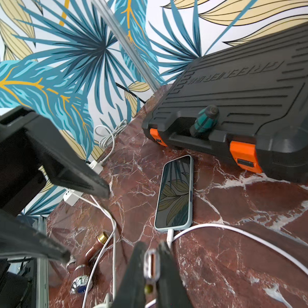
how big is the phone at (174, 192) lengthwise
14.7 cm.
